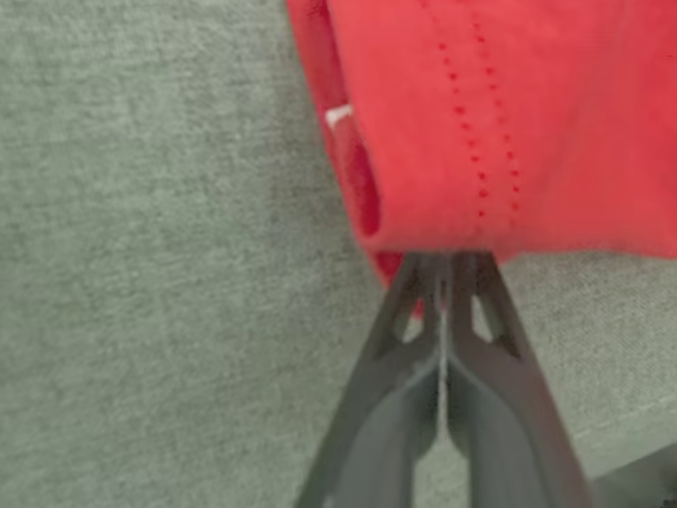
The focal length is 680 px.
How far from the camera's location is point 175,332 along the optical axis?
10.5cm

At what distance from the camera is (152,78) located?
95 mm

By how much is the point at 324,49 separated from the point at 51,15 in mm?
36

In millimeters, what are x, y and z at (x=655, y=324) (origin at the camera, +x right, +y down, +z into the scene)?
(69, 16, 142)

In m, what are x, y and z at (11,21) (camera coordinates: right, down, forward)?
(-0.042, -0.030, 0.089)

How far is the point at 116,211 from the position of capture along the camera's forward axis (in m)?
0.10

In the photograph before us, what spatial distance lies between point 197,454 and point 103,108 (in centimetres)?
5.4

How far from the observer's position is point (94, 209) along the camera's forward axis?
0.10 m

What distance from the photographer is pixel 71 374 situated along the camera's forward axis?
10.1 centimetres

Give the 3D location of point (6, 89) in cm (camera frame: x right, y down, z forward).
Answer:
(-4.2, -2.1, 9.0)

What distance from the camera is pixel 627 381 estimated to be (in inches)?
5.71

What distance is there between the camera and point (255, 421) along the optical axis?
11.3 cm

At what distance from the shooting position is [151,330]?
0.339ft

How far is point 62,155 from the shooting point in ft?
0.31

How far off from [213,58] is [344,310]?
0.04 m

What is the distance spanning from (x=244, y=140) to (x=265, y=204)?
0.01 m
